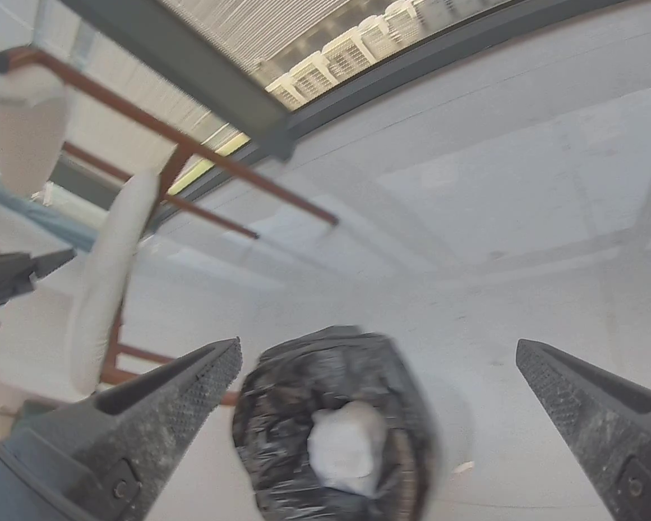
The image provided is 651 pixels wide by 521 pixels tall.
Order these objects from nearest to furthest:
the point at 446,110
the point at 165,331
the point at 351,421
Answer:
the point at 351,421
the point at 446,110
the point at 165,331

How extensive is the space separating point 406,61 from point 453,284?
526 millimetres

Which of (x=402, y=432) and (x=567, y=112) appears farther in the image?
(x=567, y=112)

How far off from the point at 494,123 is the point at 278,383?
544mm

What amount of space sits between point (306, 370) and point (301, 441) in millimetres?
127

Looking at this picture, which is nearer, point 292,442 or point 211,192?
point 292,442

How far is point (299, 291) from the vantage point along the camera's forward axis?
712 mm

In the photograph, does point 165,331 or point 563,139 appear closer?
point 563,139

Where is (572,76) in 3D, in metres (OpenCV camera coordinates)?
(0.436, -0.316, 0.331)

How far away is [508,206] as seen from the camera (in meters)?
0.399

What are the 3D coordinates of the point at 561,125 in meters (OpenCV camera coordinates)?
(0.387, -0.213, 0.346)

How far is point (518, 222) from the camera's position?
1.259 feet

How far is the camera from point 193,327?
1053mm

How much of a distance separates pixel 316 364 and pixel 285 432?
0.462ft

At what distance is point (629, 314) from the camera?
25.0 centimetres

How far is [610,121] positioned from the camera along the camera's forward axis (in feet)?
0.928

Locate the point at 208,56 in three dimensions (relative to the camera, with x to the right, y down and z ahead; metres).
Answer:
(-0.336, -0.519, 0.644)

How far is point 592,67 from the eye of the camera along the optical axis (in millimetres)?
302

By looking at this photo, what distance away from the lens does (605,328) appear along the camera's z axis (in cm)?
27.2

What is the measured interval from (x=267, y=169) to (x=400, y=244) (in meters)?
0.636

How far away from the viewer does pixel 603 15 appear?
0.275 meters

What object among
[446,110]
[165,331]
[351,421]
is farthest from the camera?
[165,331]

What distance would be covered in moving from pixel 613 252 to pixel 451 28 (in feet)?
1.905
